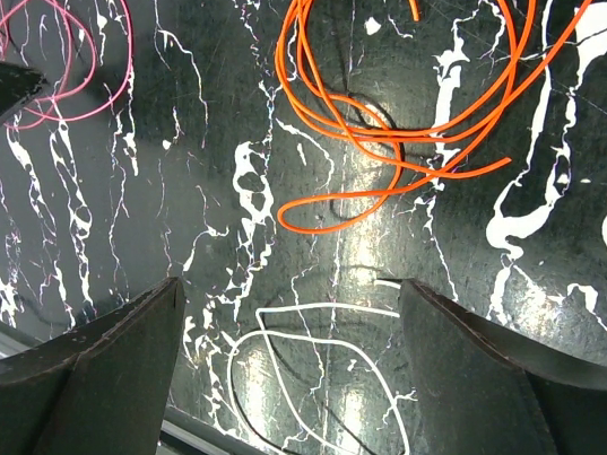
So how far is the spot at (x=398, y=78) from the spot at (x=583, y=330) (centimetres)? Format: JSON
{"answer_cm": 13}
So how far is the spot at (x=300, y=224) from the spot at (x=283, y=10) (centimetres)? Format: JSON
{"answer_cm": 10}
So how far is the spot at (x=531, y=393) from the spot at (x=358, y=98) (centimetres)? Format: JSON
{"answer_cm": 15}
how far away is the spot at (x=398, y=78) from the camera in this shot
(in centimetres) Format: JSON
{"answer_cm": 19}
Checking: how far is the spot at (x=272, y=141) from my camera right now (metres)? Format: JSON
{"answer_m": 0.22}
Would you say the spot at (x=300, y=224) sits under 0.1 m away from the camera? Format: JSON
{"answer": false}
